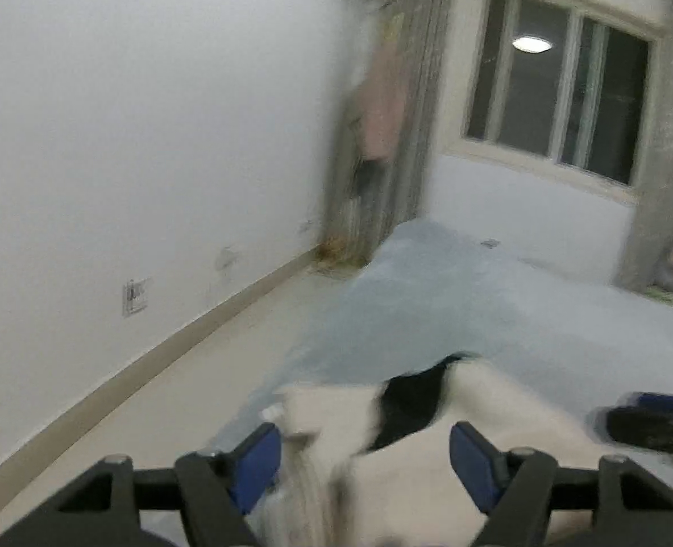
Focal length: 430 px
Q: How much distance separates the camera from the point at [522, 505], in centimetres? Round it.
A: 7 centimetres
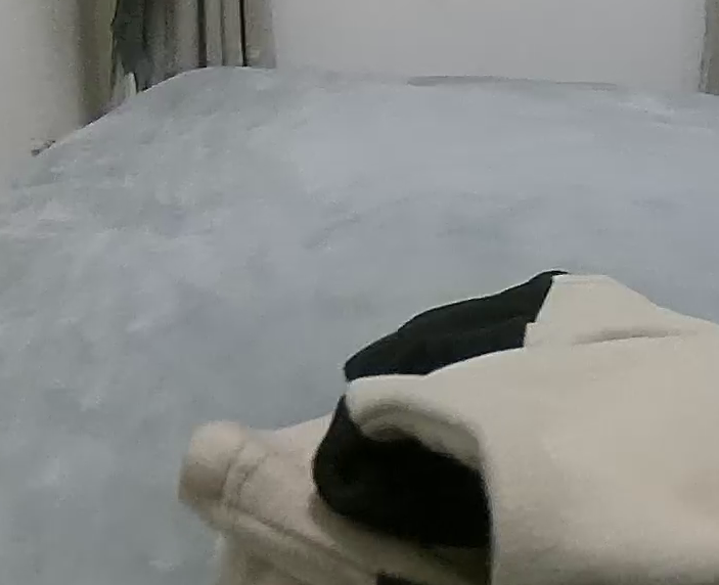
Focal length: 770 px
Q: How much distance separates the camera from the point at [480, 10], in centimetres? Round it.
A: 229 centimetres
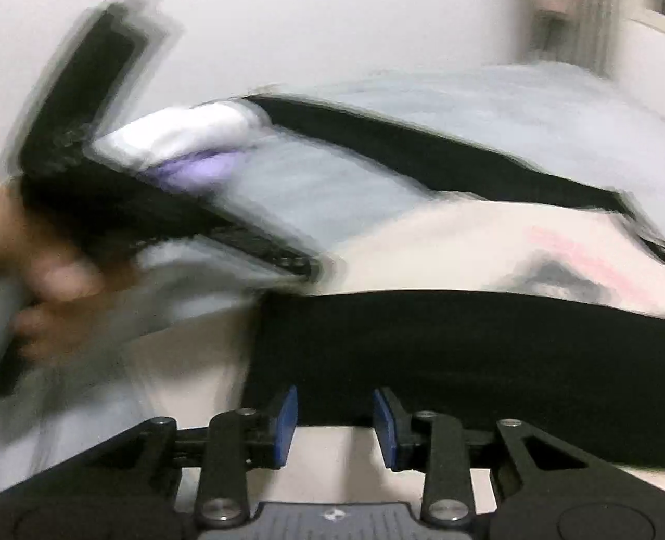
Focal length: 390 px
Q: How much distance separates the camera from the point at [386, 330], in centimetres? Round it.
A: 21 centimetres
